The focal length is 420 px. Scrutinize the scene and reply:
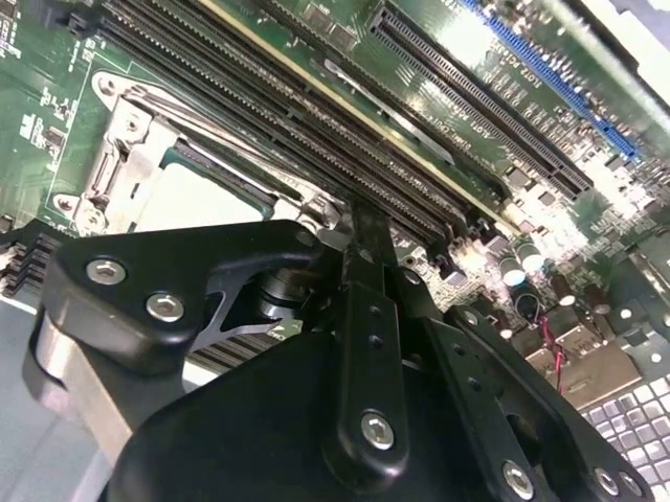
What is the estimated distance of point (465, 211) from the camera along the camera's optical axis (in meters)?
0.151

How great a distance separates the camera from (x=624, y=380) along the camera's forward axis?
159 millimetres

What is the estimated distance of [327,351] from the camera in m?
0.083

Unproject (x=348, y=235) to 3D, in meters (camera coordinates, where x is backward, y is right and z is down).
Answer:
(-0.139, 0.005, -0.004)

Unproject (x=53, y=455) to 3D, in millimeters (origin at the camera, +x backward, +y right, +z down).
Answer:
(-165, -112, 83)

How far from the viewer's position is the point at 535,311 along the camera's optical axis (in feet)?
0.542

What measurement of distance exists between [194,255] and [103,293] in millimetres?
21

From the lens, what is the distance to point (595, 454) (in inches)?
3.21

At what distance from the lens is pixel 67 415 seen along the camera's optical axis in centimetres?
7.7

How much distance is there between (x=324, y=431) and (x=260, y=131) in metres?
0.104

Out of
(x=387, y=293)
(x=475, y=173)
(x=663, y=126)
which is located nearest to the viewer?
(x=663, y=126)

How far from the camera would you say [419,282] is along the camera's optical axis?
12.4cm

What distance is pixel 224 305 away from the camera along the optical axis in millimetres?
95

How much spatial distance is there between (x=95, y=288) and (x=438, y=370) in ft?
0.216

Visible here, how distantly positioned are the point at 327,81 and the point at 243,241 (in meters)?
0.062

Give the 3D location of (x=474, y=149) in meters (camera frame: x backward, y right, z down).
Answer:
(-0.142, 0.049, -0.034)

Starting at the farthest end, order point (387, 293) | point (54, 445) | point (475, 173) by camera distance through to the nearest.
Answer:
point (54, 445)
point (475, 173)
point (387, 293)

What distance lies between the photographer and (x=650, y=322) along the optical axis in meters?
0.158

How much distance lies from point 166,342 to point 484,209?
0.113m

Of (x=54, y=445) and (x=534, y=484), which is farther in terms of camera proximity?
(x=54, y=445)

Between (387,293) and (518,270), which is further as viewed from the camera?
(518,270)

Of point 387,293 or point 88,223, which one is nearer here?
point 387,293

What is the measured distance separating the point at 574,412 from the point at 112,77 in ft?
0.530
